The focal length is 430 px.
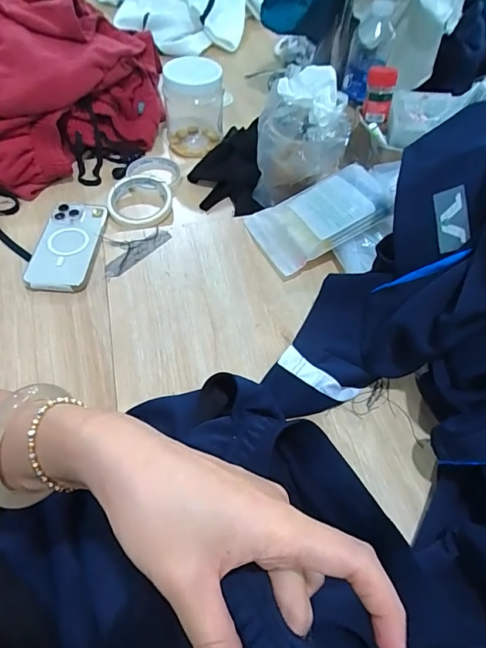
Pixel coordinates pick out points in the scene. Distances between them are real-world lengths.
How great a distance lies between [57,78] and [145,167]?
170 millimetres

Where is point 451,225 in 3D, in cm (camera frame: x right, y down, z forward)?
(19.3, -9.1, 39.7)

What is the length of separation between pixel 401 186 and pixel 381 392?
0.695 ft

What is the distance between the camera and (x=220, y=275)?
0.53 metres

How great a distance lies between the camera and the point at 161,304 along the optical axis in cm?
49.4

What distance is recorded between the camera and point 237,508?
18.5cm

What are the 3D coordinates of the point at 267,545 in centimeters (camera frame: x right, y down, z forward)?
(1.1, 9.4, 18.0)

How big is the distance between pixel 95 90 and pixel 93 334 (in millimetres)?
408

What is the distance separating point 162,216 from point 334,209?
251 mm

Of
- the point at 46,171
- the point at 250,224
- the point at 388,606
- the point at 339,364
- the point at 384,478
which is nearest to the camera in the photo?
the point at 388,606

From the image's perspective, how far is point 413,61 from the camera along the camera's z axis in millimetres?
743

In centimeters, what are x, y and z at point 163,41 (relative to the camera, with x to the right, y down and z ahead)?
(-17.1, -60.6, 92.3)

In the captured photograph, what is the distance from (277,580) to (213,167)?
611 mm

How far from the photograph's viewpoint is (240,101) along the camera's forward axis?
33.97 inches

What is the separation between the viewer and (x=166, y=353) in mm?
457

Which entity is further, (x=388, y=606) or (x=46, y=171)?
(x=46, y=171)

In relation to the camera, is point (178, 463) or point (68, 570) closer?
point (178, 463)

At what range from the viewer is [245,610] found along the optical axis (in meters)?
0.20

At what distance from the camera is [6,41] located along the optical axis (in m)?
0.59

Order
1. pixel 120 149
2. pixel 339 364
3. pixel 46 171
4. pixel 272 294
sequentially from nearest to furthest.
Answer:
pixel 339 364 → pixel 272 294 → pixel 46 171 → pixel 120 149

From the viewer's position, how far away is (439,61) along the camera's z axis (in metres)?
0.74

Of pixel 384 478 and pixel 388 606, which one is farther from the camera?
pixel 384 478

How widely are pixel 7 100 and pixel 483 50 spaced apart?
80.1cm
